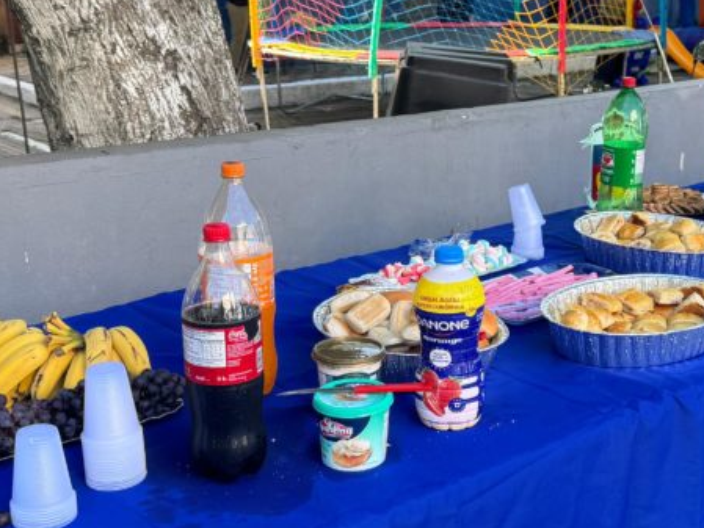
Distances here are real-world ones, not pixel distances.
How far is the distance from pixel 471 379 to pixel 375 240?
1818 mm

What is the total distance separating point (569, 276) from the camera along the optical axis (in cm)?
253

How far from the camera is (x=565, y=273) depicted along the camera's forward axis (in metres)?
2.54

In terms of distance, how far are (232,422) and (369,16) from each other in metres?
10.6

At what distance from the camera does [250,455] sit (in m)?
1.70

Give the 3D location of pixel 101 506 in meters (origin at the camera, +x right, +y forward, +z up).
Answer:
(-0.36, 1.64, -0.36)

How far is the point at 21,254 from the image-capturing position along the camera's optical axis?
9.70 feet

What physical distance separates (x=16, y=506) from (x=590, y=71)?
1019 cm

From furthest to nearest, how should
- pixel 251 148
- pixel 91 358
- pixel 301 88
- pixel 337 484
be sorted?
pixel 301 88, pixel 251 148, pixel 91 358, pixel 337 484

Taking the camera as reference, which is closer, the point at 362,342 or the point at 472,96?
the point at 362,342

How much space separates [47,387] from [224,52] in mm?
2411

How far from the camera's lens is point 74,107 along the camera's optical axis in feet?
12.8

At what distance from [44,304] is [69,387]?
115 centimetres

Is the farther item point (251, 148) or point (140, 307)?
point (251, 148)

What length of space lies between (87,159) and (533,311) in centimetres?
135

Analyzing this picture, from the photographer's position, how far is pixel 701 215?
309 centimetres

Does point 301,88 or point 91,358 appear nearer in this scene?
point 91,358

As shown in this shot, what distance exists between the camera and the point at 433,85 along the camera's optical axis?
17.9ft

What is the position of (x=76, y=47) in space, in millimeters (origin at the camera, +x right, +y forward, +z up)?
(-922, 3815, 729)

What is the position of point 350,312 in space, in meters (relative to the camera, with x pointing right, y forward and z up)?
(0.00, 2.18, -0.10)

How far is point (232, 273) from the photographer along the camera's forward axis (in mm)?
1743

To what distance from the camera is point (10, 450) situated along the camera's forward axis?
1.77m

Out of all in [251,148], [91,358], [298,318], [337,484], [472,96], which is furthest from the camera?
[472,96]
